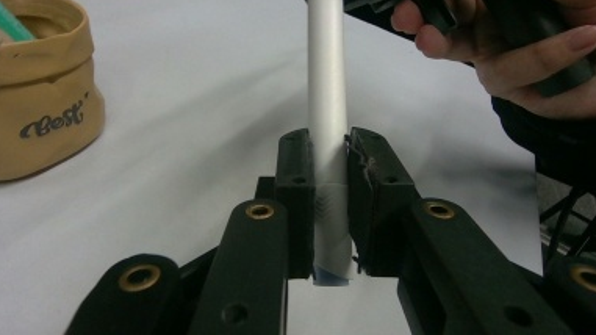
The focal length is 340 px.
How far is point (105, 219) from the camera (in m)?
0.181
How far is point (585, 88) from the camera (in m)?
0.178
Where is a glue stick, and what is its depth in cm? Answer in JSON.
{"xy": [3, 19], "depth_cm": 16.8}
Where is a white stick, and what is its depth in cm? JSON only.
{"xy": [327, 116], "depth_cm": 9.2}
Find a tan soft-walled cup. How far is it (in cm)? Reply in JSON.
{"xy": [33, 96], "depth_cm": 16.4}
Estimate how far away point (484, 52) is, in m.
0.195
